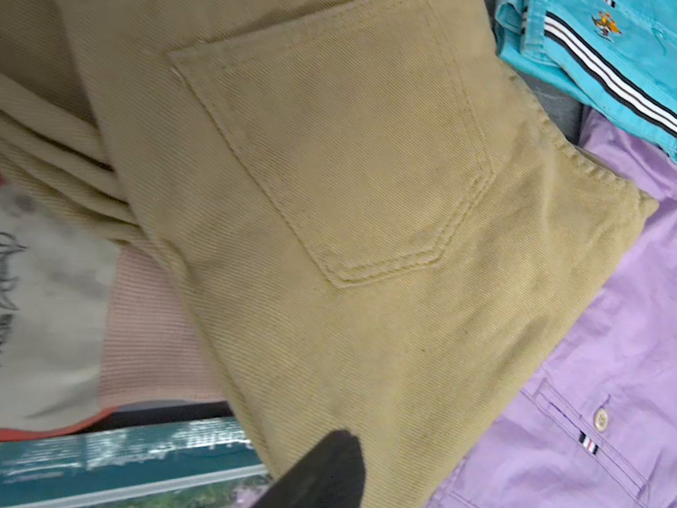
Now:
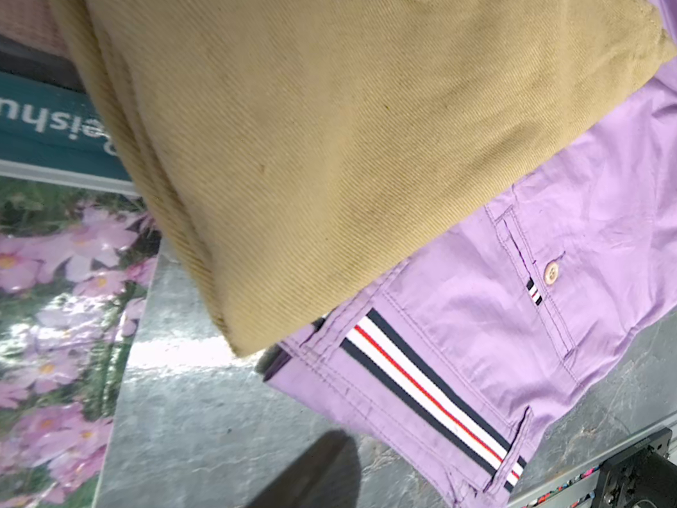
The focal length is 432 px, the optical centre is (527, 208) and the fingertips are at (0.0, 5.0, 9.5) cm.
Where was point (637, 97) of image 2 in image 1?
[638, 243]
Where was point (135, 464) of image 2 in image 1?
out of view
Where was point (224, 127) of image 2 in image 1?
[312, 432]
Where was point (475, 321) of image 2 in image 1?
[536, 491]
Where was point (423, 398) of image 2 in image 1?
out of view
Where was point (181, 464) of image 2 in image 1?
out of view
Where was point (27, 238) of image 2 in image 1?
out of view
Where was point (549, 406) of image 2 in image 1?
out of view
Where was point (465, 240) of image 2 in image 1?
[510, 424]
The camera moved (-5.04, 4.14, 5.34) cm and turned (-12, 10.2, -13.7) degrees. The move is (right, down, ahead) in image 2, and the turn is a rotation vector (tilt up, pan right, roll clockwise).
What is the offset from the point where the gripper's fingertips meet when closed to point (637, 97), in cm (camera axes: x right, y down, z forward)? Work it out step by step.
Same point in image 1: (638, 243)
Lens distortion: small
Without the rotation = (638, 243) rotated by (12, -10.2, 13.7) degrees = (559, 169)
Disparity in x = 559 - 637 = -78 px
Pixels from centre = 559 - 527 = 32 px
Depth = (focal length * move right - pixels from centre * move ahead) / disparity = (432 * (-5.04) - 32 * 5.34) / (-78) = (-2177.28 - 170.88) / (-78) = -2348.16 / (-78) = 30.1 cm
Right of the camera ≈ 7.7 cm
Down from the camera ≈ -7.2 cm
From the fingertips = (right, down, depth) - fingertips = (7.7, -7.2, 30.1) - (0.0, 5.0, 9.5) = (7.7, -12.2, 20.6) cm
If I closed now, would that point be between the fingertips? no
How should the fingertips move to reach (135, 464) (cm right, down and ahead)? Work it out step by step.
Same point in image 1: out of view, so can't triangulate
Depth by eye ≈ 15.4 cm
Right of the camera ≈ -14.0 cm
Down from the camera ≈ 8.6 cm
From the fingertips = (right, down, depth) - fingertips = (-14.0, 8.6, 15.4) - (0.0, 5.0, 9.5) = (-14.0, 3.6, 5.9) cm
If I closed now, would that point be between the fingertips? no
